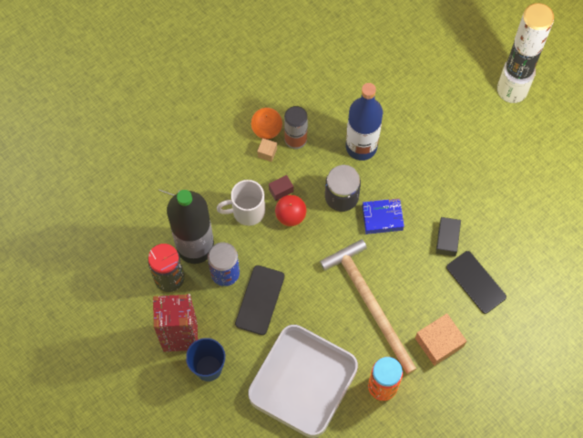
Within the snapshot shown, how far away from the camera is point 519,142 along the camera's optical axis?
9.658 feet

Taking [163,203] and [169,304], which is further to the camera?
[163,203]

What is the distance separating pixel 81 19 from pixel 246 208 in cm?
64.9

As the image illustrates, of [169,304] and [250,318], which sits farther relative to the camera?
[250,318]

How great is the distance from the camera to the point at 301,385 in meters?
2.74

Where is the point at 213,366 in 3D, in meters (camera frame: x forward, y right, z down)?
(2.751, -0.173, 0.327)

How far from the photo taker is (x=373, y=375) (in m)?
2.60

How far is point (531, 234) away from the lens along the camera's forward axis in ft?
9.39

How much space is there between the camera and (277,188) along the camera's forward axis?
9.392ft

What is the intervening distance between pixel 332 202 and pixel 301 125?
0.19 meters

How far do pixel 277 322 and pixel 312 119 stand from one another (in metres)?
0.51

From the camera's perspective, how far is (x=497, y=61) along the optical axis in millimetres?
3019

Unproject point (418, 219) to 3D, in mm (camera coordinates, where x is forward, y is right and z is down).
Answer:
(2876, 295, 1)

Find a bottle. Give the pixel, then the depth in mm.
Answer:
[363,125], 2749 mm

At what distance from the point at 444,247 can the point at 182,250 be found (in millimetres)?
592

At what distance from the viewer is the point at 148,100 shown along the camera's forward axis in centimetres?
298.3

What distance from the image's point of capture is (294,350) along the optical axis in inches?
108.81

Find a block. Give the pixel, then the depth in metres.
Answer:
[448,236], 2.823 metres
